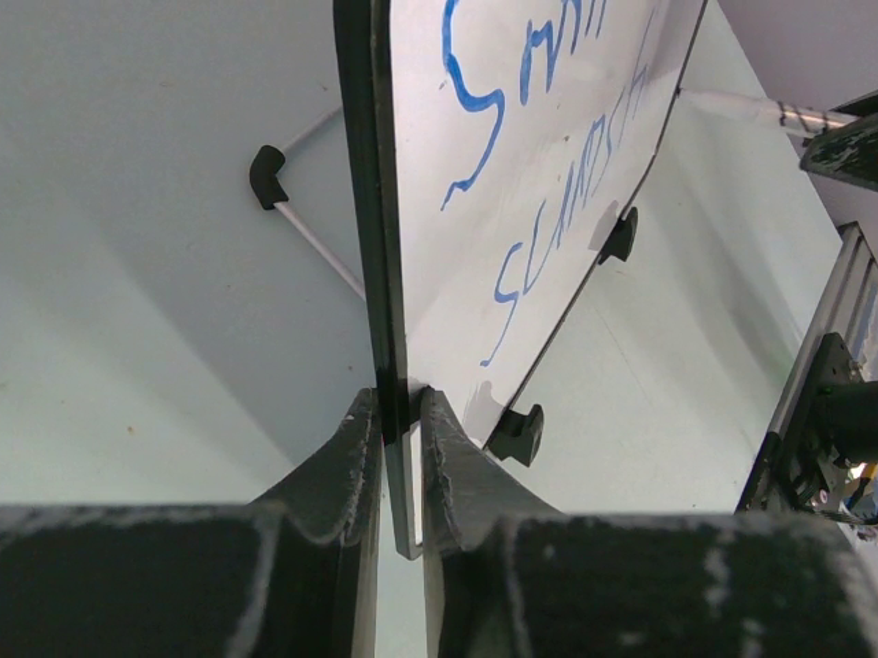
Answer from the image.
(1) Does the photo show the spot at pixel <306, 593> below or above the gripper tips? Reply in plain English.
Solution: In the photo, the spot at pixel <306, 593> is below the gripper tips.
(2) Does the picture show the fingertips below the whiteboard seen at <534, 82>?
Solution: Yes.
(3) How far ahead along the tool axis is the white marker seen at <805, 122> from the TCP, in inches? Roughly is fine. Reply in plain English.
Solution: The forward distance from the fingertips along the tool axis to the white marker seen at <805, 122> is 5 inches.
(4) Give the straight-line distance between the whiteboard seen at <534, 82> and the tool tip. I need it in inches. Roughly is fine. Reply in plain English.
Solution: The separation between the fingertips and the whiteboard measures 3 inches.
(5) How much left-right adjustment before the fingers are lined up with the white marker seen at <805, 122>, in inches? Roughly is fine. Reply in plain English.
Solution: I need to move sideways to line up with the white marker seen at <805, 122>, and the move is 6 inches to the right.
